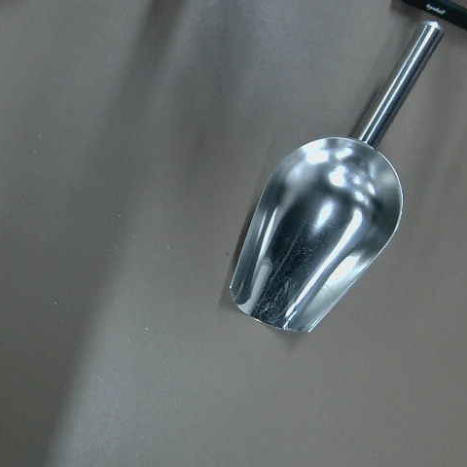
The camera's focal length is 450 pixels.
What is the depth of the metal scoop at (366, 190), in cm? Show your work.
True span ≈ 8.2 cm
Edges: (310, 142), (399, 218)
Span in pixels = √((399 - 310)² + (218 - 142)²) = 117 px
Distance from the camera = focal length × true span / span in pixels = 450 × 8.2 / 117 = 31.5 cm
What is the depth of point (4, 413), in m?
0.33
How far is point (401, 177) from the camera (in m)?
0.36
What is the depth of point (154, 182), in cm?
34.2
